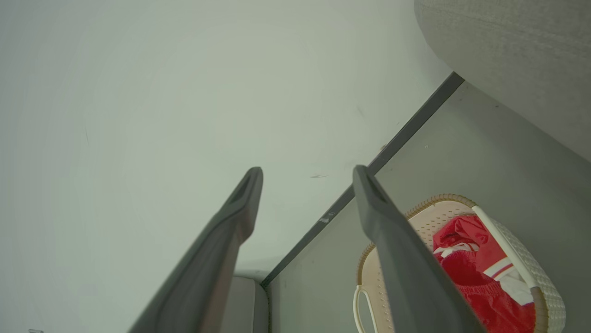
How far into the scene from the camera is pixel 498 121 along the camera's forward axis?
0.452 metres

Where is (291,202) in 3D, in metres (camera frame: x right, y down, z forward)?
(-0.016, 0.136, 0.822)

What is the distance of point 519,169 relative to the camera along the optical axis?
39.9cm

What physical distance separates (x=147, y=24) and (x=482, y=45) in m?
0.532

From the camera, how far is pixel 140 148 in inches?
24.57

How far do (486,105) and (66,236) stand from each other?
143.8cm

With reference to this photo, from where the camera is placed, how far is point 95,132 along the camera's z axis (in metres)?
0.579

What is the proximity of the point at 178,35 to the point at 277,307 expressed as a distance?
44.98 inches

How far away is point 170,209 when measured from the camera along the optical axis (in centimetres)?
80.9

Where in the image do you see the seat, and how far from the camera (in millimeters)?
(508, 54), 184 millimeters

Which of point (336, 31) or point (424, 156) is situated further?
point (424, 156)

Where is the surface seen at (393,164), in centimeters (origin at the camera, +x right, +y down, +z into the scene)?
(29.3, -0.1, 68.6)

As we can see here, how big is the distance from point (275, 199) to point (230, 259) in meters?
0.737

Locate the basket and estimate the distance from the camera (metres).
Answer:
[545,295], 0.225 metres

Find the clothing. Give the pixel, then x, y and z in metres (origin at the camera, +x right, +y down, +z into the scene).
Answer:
(466, 273), at (0.259, 0.165, 0.340)

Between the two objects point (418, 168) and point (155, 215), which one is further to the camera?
point (155, 215)

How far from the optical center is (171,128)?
590mm

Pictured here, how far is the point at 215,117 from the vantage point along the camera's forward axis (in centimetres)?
57.7

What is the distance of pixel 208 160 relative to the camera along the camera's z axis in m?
0.671

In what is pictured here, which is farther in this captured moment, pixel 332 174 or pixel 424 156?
pixel 332 174
